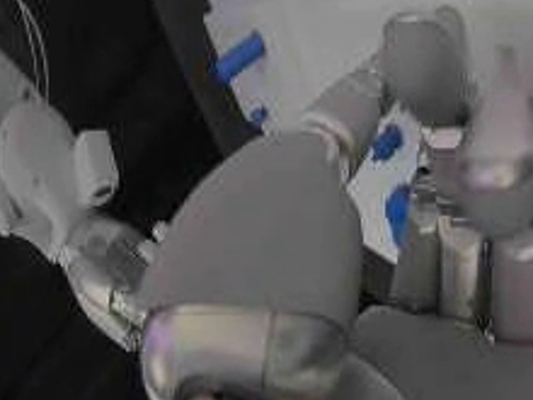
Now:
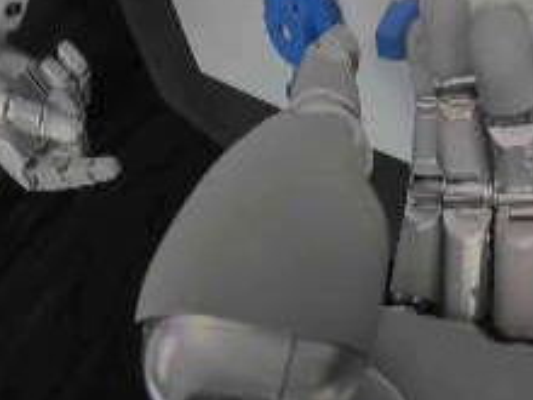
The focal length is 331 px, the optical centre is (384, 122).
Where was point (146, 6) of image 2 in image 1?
[228, 120]
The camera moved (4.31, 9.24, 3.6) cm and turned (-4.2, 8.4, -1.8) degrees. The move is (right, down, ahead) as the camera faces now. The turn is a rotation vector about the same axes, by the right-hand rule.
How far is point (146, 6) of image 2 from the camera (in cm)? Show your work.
Match in image 1: (228, 120)
Lens distortion: too large to triangulate
Depth ≈ 40.0 cm
